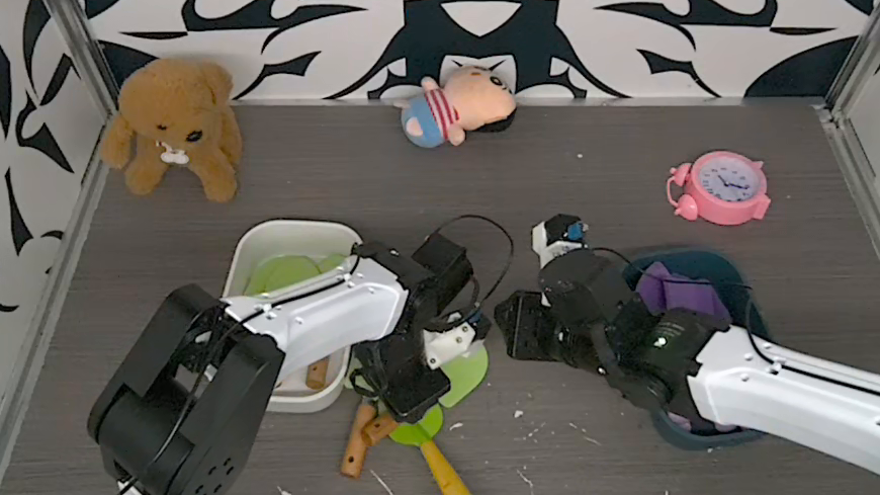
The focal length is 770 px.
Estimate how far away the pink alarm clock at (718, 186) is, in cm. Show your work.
Physical size: about 11.1 cm
Edges: (718, 147), (718, 225)
Apparent size = 225 - 147 = 78 px
Depth = focal length * physical size / apparent size = 770 * 11.1 / 78 = 109.6 cm
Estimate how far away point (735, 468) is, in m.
0.87
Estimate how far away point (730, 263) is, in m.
0.97
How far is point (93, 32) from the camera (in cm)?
116.0
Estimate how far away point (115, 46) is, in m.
1.18
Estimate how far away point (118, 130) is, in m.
0.99
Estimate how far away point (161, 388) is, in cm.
49.5
